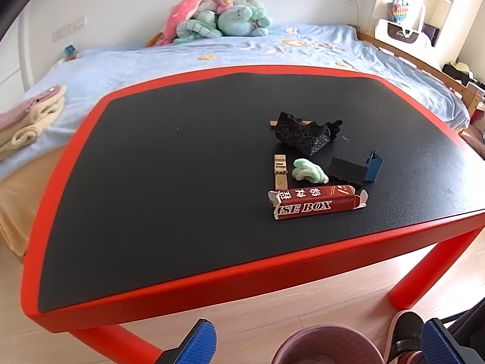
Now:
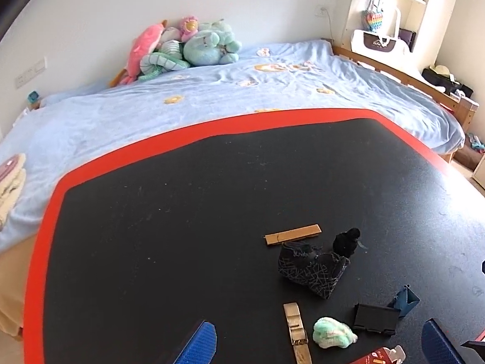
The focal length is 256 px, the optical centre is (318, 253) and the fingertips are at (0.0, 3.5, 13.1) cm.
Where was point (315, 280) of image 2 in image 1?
[301, 138]
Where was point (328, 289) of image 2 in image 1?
[310, 146]
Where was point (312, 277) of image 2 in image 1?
[299, 136]
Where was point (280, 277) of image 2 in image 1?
[276, 144]
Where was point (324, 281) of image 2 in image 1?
[308, 138]
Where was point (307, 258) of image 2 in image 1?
[298, 124]
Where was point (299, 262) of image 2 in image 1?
[291, 125]
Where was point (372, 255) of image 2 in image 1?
[353, 145]
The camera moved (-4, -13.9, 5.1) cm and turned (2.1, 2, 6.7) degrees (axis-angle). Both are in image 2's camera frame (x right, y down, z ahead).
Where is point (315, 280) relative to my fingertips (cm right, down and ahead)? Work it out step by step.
Same point in image 1: (301, 138)
Lens distortion: too large to triangulate
Estimated depth ≈ 22.1 cm
Right of the camera = (x - centre x) × depth / focal length = (315 - 318) × 22.1 / 256 = -0.3 cm
Down from the camera = (y - centre y) × depth / focal length = (280 - 253) × 22.1 / 256 = 2.3 cm
Offset = (right, down, depth) - fingertips = (-0.3, 2.3, 22.1) - (0.0, 3.5, 13.1) = (-0.3, -1.2, 9.0) cm
Would the fingertips close on that exact spot? no
